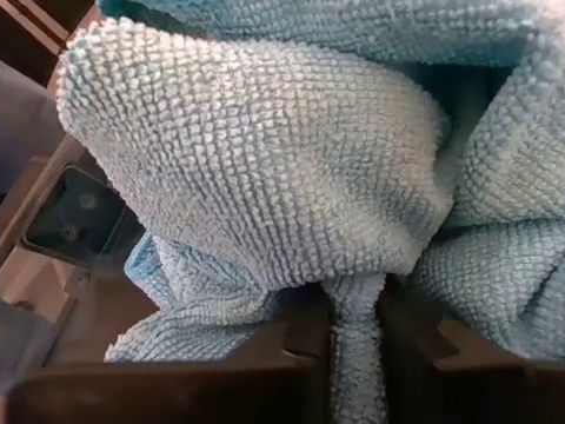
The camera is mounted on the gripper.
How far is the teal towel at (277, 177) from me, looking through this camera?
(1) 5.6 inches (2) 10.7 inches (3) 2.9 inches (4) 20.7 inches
3
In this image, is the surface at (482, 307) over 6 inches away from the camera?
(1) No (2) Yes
1
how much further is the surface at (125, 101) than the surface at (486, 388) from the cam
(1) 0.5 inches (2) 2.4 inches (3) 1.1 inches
3
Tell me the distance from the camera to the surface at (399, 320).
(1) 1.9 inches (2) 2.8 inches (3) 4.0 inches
2
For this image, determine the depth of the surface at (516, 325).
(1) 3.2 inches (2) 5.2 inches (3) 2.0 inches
1
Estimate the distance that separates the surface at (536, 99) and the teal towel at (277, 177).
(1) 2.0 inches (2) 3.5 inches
1
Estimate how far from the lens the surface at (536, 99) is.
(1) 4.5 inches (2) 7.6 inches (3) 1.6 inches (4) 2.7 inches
4
